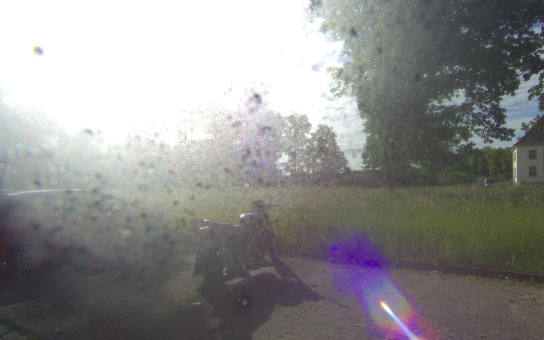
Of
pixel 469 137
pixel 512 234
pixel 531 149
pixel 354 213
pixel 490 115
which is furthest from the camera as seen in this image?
pixel 531 149

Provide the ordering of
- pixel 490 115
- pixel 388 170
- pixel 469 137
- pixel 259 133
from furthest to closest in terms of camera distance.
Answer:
1. pixel 259 133
2. pixel 469 137
3. pixel 490 115
4. pixel 388 170

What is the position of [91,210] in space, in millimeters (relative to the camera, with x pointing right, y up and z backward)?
(-3781, -829, -7292)

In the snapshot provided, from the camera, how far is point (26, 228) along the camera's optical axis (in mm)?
6347

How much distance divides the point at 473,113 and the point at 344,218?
22408mm

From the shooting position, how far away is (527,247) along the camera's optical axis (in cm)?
538

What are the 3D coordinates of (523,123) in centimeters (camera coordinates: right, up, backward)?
(3168, 570, -4034)

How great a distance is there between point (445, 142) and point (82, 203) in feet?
77.7

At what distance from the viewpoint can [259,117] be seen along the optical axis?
2436 inches

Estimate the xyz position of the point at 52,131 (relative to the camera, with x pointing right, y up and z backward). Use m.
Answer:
(-47.55, 8.01, -76.64)

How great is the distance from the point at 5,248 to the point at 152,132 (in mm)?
73509

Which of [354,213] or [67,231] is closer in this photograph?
[67,231]

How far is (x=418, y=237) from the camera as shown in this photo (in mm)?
6203

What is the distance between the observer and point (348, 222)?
709 cm

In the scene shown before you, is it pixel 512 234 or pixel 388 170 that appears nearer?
pixel 512 234

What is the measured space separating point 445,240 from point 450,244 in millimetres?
217

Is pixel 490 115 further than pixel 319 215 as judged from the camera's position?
Yes

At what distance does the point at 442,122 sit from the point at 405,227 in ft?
66.5

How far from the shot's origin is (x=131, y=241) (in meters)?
8.20

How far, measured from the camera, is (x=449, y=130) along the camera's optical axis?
23.1 meters

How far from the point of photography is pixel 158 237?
865 centimetres

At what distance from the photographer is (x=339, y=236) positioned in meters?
6.93

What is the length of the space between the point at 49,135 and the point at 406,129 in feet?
228
